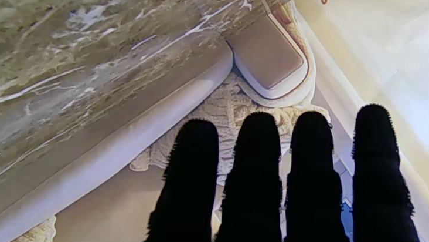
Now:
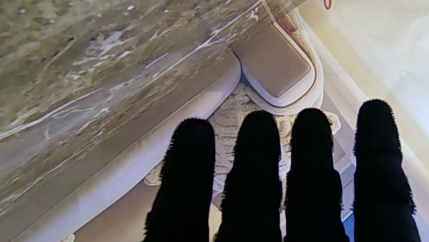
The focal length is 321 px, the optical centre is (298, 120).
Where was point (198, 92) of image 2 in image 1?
[188, 79]
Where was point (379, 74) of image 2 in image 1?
[371, 71]
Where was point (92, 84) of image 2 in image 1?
[75, 61]
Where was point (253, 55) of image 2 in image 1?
[246, 45]
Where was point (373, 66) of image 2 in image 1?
[366, 63]
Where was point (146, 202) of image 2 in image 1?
[130, 188]
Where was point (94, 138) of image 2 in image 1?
[79, 119]
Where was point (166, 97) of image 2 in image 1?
[156, 83]
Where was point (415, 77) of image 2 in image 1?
[407, 76]
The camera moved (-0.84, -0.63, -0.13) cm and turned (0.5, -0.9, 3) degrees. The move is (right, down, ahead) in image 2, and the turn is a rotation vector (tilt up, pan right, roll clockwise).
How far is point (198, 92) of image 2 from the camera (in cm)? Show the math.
In image 1: (188, 79)
Lens distortion: small
Without the rotation = (188, 79) rotated by (-0.5, 0.9, -3) degrees = (192, 88)
Shift in x = 192 - 198 = -6 px, too small to triangulate
Estimated depth ~ 50.0 cm
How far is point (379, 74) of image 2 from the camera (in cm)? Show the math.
In image 1: (371, 71)
Lens distortion: small
Without the rotation = (371, 71) rotated by (-0.5, 0.9, -3) degrees = (374, 70)
Shift in x = 374 - 379 = -5 px, too small to triangulate
Estimated depth ~ 53.6 cm
